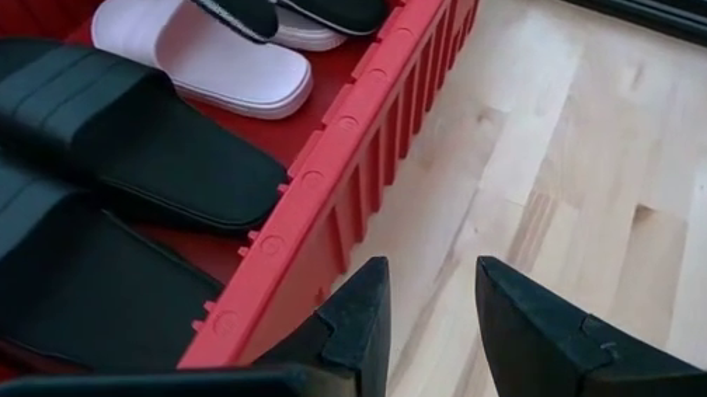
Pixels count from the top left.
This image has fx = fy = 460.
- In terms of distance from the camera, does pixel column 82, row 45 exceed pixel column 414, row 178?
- No.
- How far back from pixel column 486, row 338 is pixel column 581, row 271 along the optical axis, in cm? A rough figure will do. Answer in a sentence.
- The camera's distance to pixel column 581, row 271 is greater than its distance to pixel column 486, row 338 by 28 centimetres.
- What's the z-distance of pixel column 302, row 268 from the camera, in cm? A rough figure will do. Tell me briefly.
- The camera depth at pixel column 302, row 268 is 20 centimetres.
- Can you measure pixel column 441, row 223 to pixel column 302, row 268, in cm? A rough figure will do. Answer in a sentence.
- The straight-line distance between pixel column 441, row 223 and pixel column 302, row 268 is 22 centimetres.
